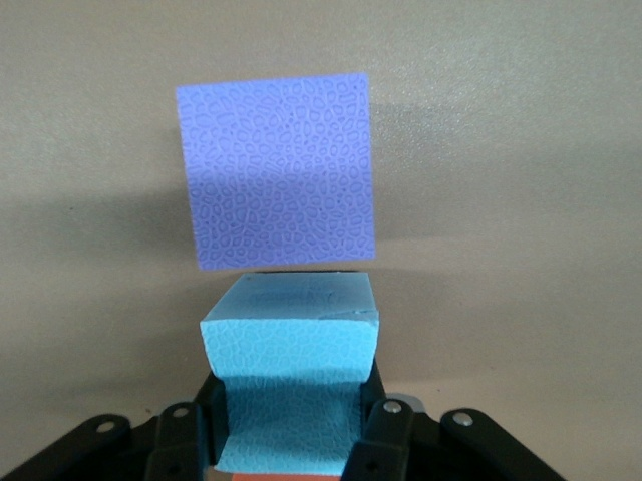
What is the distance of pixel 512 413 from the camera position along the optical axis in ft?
0.659

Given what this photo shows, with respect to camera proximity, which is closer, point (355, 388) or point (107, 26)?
point (355, 388)

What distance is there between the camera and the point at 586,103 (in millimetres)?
168

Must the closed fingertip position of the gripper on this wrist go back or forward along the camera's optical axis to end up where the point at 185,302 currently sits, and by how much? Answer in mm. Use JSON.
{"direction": "forward", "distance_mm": 22}

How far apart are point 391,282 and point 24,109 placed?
0.180 m

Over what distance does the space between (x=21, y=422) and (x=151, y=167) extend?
15.1 centimetres

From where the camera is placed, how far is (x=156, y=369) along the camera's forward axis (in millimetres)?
193

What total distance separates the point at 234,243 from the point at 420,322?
9.8 cm

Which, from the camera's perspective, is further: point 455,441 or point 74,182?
point 74,182

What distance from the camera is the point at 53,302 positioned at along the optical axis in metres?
0.185

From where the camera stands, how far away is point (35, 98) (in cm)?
16.5

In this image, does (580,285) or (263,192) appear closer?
(263,192)

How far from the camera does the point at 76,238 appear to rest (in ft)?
0.586

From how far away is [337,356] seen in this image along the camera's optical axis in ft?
0.439

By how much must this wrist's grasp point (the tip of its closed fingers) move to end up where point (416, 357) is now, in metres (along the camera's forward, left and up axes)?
(0.030, -0.057, 0.002)

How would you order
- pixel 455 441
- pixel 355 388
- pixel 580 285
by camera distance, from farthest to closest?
1. pixel 580 285
2. pixel 355 388
3. pixel 455 441

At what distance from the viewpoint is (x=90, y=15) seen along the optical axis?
159mm

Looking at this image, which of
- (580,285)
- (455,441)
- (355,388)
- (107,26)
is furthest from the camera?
(580,285)

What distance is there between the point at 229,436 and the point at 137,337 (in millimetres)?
76

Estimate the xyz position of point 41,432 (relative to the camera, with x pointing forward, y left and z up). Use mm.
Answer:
(199, 146, -99)

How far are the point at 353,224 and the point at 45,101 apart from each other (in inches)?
5.62

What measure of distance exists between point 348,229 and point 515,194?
0.271 feet

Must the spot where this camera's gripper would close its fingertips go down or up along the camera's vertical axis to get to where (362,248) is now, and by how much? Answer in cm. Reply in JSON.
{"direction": "up", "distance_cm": 5.7}

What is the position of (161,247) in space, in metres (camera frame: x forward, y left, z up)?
(0.180, 0.075, -0.002)

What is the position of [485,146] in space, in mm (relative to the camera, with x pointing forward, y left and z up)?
(172, -72, 42)

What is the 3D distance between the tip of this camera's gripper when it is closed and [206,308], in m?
0.058

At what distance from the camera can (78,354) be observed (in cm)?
19.1
